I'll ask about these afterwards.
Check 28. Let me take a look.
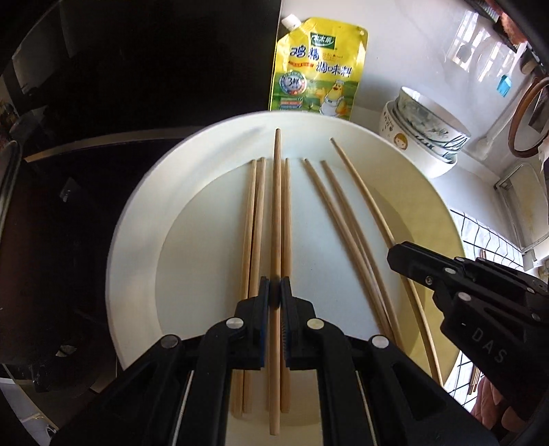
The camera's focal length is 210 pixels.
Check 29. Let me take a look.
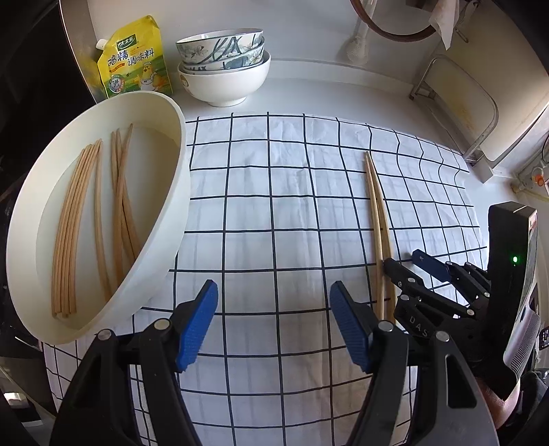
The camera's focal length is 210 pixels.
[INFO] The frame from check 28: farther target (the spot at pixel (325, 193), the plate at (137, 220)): The spot at pixel (325, 193)
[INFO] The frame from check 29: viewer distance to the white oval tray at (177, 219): 143 millimetres
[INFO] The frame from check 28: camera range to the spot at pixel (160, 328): 137 millimetres
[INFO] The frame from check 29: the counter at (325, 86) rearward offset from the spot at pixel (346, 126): 83 millimetres
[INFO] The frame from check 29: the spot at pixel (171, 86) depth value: 277 millimetres
